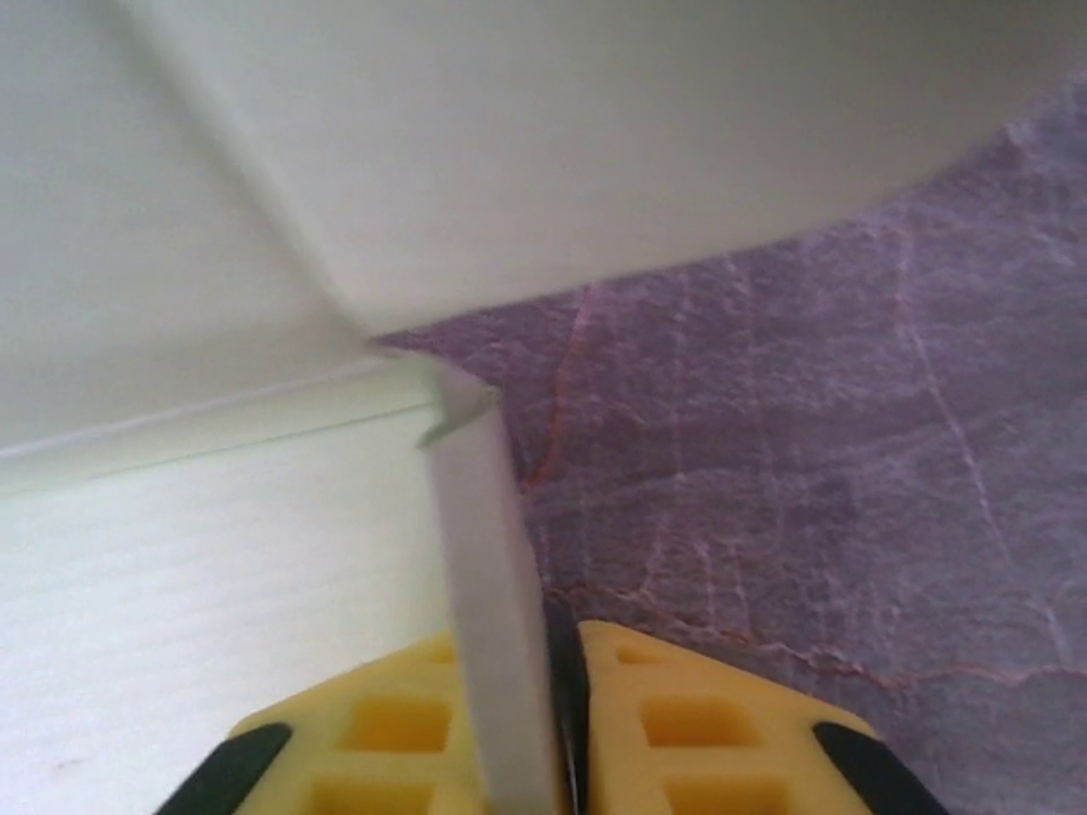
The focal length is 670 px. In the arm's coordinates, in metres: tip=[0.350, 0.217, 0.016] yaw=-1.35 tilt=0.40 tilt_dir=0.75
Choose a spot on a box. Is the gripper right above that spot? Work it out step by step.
Box: at (257, 559)
Where the gripper would land: (553, 651)
Offset right in the image ≈ -0.046 m
Offset up in the image ≈ 0.010 m
Image right, in the arm's axes = (cos(yaw), sin(yaw)) = (cos(-1.35), sin(-1.35)) = (0.219, -0.976)
Image up, in the arm's axes = (-sin(yaw), cos(yaw)) = (0.976, 0.219)
Move = offset right × image right + offset up × image up = -0.046 × (0.219, -0.976) + 0.010 × (0.976, 0.219) = (0.000, 0.047) m
Goal = tip + move = (0.350, 0.217) + (0.000, 0.047) = (0.350, 0.264) m
Distance to move = √(0.000² + 0.047²) = 0.047 m
Lined up (within 0.02 m)? 0.047 ≥ 0.02, so no
